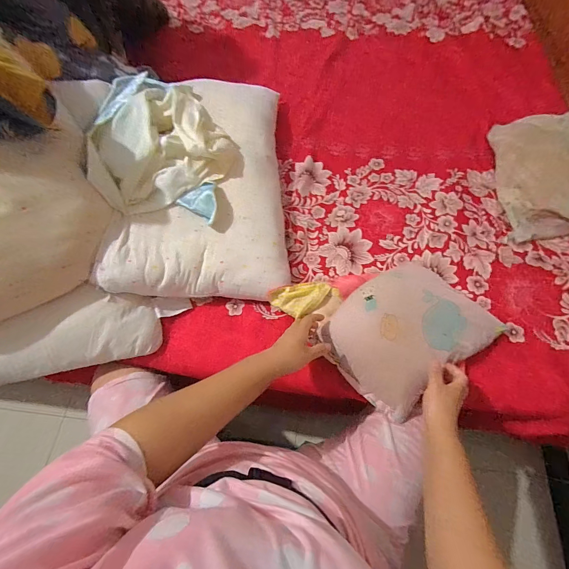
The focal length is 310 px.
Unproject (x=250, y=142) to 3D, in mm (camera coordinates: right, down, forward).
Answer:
(-82, -339, 738)

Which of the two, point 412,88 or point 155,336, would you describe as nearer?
point 155,336

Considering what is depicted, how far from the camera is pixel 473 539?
368mm

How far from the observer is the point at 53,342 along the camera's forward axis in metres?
0.609

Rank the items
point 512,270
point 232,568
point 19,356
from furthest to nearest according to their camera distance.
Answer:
point 512,270 → point 19,356 → point 232,568

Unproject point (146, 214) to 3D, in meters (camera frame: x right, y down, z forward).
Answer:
(-0.286, -0.145, 0.644)

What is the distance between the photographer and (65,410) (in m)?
1.090

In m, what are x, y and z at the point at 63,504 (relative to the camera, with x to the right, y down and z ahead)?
(-0.178, 0.177, 0.249)

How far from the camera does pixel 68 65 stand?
70.9 centimetres

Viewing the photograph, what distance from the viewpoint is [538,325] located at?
25.33 inches

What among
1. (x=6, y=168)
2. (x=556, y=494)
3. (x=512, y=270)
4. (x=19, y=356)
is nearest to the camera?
(x=6, y=168)

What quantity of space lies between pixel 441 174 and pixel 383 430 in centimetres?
65.3

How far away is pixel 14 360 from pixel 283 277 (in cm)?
55.5

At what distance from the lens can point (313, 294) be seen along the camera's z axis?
2.082ft

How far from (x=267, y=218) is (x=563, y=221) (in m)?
0.679

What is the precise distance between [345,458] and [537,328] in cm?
47.8

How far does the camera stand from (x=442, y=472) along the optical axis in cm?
41.8

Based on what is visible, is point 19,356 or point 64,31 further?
point 64,31

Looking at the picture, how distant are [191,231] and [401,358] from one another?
1.552 ft

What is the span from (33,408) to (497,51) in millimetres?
1912

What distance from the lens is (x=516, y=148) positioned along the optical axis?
77.4 cm

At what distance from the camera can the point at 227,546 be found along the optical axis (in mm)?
250

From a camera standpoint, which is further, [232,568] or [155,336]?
[155,336]
